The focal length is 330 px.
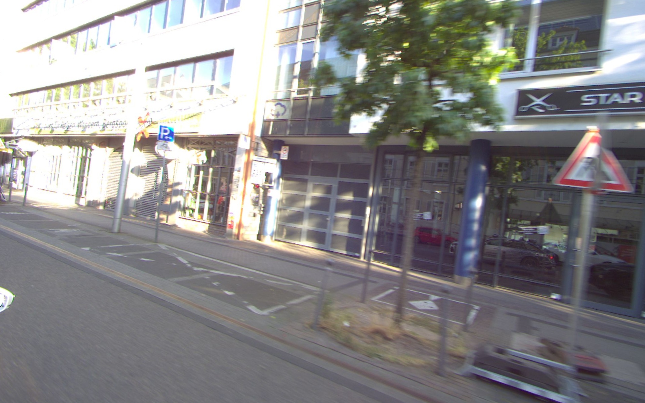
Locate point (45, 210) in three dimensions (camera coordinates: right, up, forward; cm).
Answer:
(-1159, 0, 1377)

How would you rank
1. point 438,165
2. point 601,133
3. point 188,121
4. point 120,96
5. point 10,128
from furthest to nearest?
point 10,128 > point 120,96 > point 188,121 > point 438,165 > point 601,133

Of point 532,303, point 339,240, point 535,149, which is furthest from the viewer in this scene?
point 339,240

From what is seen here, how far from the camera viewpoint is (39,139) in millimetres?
22080

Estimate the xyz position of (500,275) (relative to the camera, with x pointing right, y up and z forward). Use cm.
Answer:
(451, -160, 848)

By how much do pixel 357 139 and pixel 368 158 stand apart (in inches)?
34.7

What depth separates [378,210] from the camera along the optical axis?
10226 millimetres

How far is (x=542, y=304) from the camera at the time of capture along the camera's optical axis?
729 centimetres

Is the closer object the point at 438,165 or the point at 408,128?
the point at 408,128

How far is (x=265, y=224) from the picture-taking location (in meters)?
11.9

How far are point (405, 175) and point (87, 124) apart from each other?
1691 cm

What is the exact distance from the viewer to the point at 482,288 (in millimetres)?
8179

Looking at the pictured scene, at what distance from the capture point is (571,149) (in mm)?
7928

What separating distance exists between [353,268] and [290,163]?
5.83 m

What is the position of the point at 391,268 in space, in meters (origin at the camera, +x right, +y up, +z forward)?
(1.96, -1.61, 9.57)

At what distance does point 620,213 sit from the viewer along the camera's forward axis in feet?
41.1

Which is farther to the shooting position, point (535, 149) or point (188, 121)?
point (188, 121)

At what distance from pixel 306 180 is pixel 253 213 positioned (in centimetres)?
222

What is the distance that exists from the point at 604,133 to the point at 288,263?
22.7 ft

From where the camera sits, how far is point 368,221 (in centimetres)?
1053

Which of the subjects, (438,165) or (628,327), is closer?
(628,327)

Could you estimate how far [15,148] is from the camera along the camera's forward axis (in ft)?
71.9

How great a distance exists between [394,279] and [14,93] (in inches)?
1187
